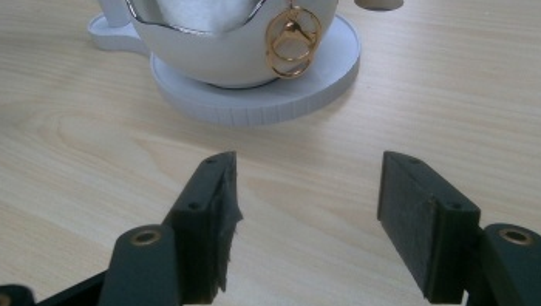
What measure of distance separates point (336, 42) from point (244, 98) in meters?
0.10

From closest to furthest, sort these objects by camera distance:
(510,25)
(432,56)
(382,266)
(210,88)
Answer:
1. (382,266)
2. (210,88)
3. (432,56)
4. (510,25)

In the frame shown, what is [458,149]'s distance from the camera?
0.668 ft

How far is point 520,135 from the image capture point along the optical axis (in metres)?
0.21

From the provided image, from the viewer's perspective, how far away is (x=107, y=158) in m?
0.22

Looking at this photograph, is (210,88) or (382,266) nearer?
(382,266)

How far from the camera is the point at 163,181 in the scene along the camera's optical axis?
0.668 feet

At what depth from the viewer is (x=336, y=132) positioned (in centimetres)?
22.1

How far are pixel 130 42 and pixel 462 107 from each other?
279mm

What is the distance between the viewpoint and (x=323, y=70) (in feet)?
0.80

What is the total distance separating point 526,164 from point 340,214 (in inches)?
4.56

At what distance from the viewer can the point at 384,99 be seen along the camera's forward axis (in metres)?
0.24

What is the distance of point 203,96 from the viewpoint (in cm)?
23.4

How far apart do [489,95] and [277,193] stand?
0.17 metres

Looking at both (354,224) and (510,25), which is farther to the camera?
(510,25)

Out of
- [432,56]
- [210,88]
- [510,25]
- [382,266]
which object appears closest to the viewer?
[382,266]

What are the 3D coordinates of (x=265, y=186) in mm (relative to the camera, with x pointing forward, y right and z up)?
(195, -3, -19)

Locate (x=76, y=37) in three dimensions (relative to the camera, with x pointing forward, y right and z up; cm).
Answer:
(33.5, -19.2, 11.4)

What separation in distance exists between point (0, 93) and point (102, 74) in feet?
0.27

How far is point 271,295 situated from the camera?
0.15 meters

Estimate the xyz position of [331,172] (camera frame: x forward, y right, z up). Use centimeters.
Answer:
(19.9, 3.6, -1.1)

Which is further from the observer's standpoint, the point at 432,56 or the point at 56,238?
the point at 432,56

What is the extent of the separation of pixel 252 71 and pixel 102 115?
12.5cm
